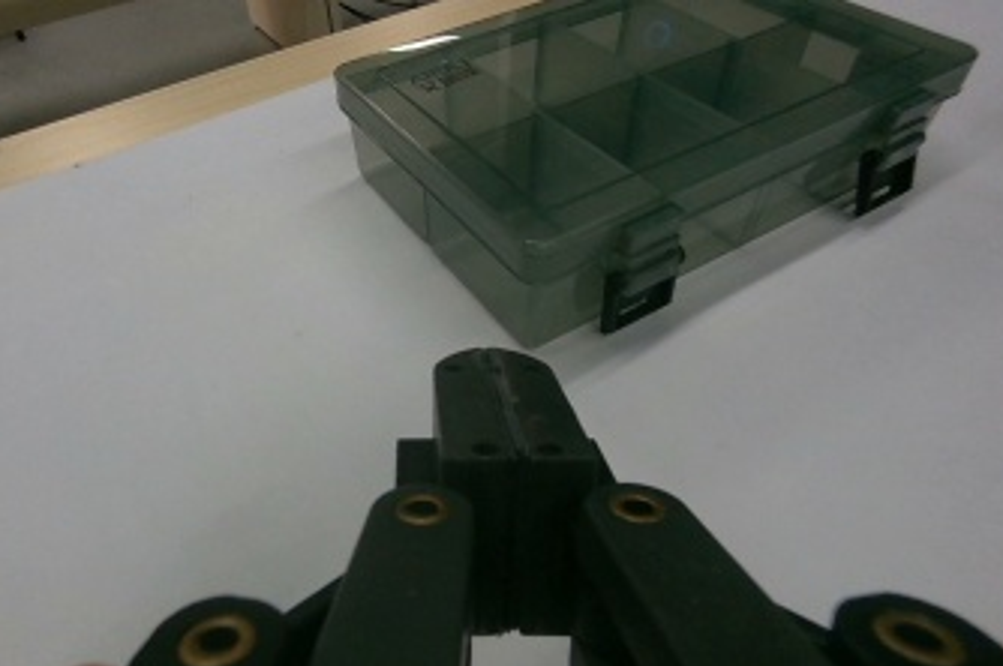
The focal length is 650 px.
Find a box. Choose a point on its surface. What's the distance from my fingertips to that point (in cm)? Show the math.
Where the fingertips would meet: at (490, 404), depth ≈ 11.4 cm
Box: at (656, 136), depth ≈ 25.2 cm
Forward = object depth - fingertip depth = 25.2 - 11.4 = 13.8 cm
Right of the fingertips ≈ 7.6 cm
Down from the fingertips ≈ -9.5 cm
Straight-line distance = √(forward² + right² + down²) = √(13.8² + 7.6² + (-9.5)²) = 18.4 cm
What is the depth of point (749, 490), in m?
0.179
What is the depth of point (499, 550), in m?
0.080
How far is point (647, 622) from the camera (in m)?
0.057
